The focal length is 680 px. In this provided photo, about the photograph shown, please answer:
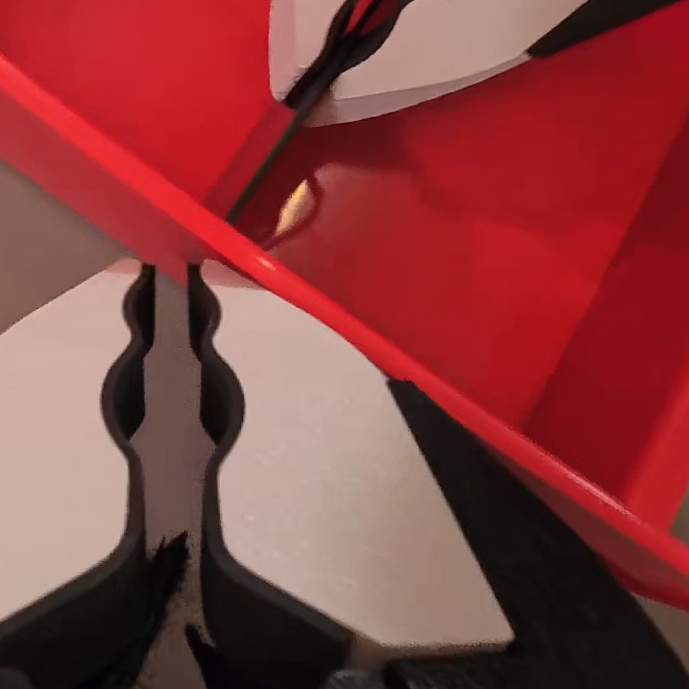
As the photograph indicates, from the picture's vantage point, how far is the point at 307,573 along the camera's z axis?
7.2 cm

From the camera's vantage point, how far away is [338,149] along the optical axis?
0.779ft

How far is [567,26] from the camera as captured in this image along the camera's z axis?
0.472 ft

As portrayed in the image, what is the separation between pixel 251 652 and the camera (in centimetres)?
7.4

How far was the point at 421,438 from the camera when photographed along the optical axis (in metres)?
0.092

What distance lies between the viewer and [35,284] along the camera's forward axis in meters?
0.194

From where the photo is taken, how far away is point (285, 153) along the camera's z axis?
0.229 m
